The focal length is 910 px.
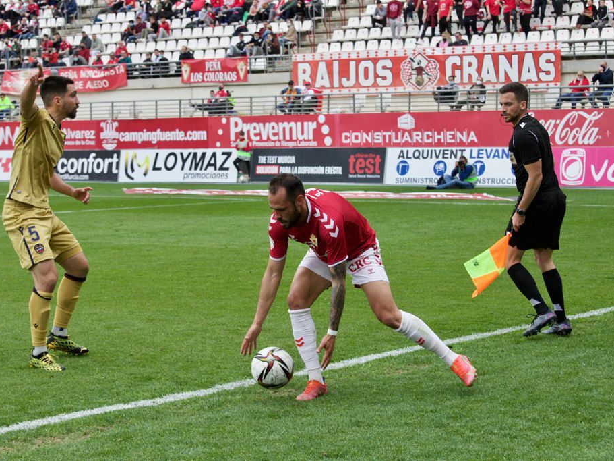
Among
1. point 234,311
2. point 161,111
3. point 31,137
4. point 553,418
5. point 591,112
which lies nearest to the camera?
point 553,418

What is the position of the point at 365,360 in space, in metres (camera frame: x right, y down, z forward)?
(0.45, 1.00, 7.01)

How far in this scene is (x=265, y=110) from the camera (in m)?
35.5

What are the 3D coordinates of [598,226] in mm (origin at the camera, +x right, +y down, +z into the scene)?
(5134, -71, 16060)

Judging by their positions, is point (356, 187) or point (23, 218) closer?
point (23, 218)

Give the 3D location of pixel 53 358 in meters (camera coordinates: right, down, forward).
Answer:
(-2.02, 1.02, 7.25)

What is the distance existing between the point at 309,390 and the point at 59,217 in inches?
603

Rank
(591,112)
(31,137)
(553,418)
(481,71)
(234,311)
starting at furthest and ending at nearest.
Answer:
1. (481,71)
2. (591,112)
3. (234,311)
4. (31,137)
5. (553,418)

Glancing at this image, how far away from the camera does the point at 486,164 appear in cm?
2653

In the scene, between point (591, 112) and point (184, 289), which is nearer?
point (184, 289)

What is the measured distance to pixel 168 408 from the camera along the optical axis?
5.78m

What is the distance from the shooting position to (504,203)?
68.8 feet

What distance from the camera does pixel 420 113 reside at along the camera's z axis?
29041mm

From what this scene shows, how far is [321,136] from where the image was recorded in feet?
103

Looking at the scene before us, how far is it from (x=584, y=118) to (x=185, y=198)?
11.6 metres

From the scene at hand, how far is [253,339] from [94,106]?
36733 mm

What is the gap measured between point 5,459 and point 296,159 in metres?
25.7

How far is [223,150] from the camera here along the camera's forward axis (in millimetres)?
31321

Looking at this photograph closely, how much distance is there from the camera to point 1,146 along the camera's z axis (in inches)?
1495

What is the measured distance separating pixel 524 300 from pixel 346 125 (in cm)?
2175

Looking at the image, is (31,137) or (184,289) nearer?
(31,137)

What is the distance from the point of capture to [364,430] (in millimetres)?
5196

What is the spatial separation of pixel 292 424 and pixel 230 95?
102ft
